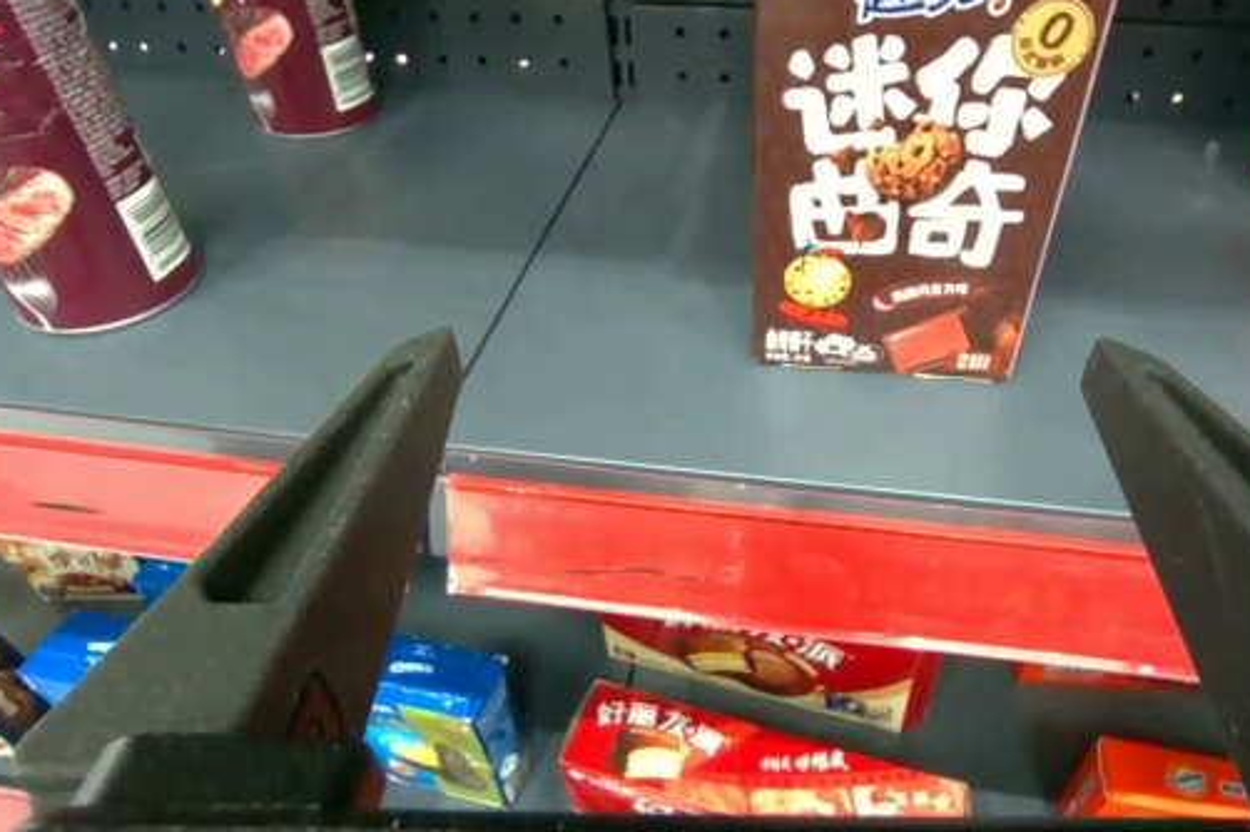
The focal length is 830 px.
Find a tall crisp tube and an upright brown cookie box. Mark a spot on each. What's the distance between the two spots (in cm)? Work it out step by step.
Tall crisp tube: at (41, 160), depth ≈ 26.4 cm
Upright brown cookie box: at (937, 160), depth ≈ 22.2 cm
Offset in the image plane ≈ 27.8 cm
Depth offset = 26.4 - 22.2 = 4.2 cm
Total distance = √(offset in the image plane² + depth offset²) = √(27.8² + 4.2²) = 28.1 cm
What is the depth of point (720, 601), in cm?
24.5
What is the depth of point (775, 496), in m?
0.240
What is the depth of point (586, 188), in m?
0.376
